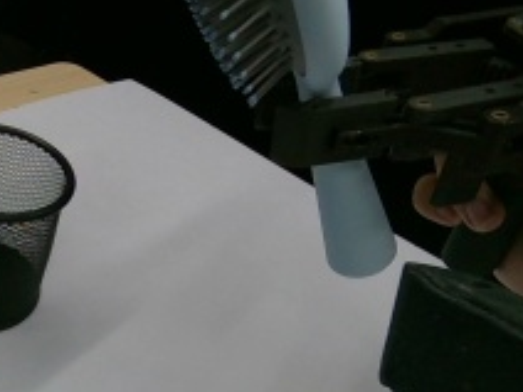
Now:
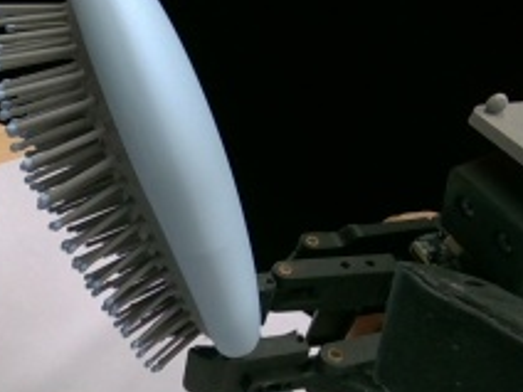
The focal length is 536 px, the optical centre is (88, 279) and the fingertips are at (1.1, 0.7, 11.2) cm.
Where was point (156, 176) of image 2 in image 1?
out of view
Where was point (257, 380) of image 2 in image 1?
[345, 131]
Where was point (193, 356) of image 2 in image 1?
[281, 109]
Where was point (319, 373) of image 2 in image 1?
[407, 123]
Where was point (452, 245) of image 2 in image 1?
out of view
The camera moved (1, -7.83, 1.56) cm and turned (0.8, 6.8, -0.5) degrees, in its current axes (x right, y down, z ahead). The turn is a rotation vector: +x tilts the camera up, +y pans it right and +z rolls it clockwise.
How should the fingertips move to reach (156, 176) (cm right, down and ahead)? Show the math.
Match in image 1: out of view, so can't triangulate
Depth by eye ≈ 12.6 cm
Right of the camera = (x - centre x) × depth / focal length = (156 - 88) × 12.6 / 536 = 1.6 cm
Down from the camera = (y - centre y) × depth / focal length = (176 - 279) × 12.6 / 536 = -2.4 cm
Offset = (right, down, depth) - fingertips = (1.6, -2.4, 12.6) - (1.1, 0.7, 11.2) = (0.5, -3.1, 1.4) cm
Between the fingers? no
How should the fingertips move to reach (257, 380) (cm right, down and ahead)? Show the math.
Match in image 1: (345, 131)
Lens distortion: small
Without the rotation = (345, 131) rotated by (-0.8, -6.8, 0.5) degrees = (271, 148)
Parallax in y = 148 - 380 = -232 px
Pixels from centre = 148 - 279 = -131 px
Depth = (focal length × move down - pixels from centre × move ahead) / parallax = (536 × (-7.83) - (-131) × 1.56) / (-232) = (-4196.88 - (-204.36)) / (-232) = -3992.52 / (-232) = 17.2 cm
Right of the camera = (x - centre x) × depth / focal length = (257 - 88) × 17.2 / 536 = 5.4 cm
Down from the camera = (y - centre y) × depth / focal length = (380 - 279) × 17.2 / 536 = 3.2 cm
Offset = (right, down, depth) - fingertips = (5.4, 3.2, 17.2) - (1.1, 0.7, 11.2) = (4.3, 2.5, 6.0) cm
Between the fingers? no
